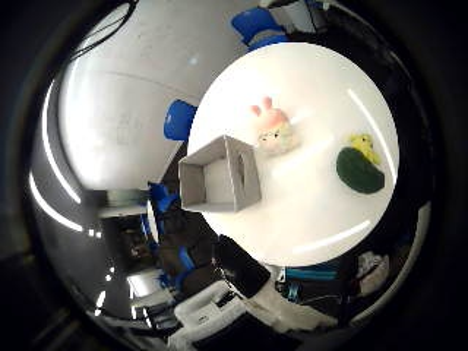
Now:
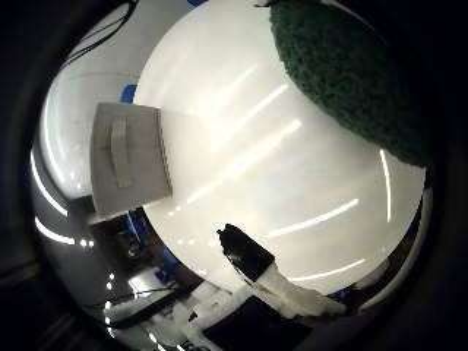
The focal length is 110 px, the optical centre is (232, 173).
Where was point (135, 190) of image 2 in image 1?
[251, 197]
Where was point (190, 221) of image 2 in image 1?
[273, 216]
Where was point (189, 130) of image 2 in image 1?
[285, 169]
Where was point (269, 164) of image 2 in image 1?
[323, 189]
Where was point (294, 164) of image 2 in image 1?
[331, 189]
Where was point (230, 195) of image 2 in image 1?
[306, 200]
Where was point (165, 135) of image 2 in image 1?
[261, 165]
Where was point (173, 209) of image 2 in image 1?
[257, 211]
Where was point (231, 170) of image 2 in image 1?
[308, 190]
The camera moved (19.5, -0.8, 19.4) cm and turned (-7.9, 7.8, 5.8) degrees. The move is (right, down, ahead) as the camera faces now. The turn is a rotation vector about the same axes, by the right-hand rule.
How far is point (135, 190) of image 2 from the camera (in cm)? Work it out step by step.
In image 1: (251, 197)
Lens distortion: too large to triangulate
Depth by eye: about 15.8 cm
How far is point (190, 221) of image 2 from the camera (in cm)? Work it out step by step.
In image 1: (273, 216)
Lens distortion: too large to triangulate
Depth by eye: about 20.6 cm
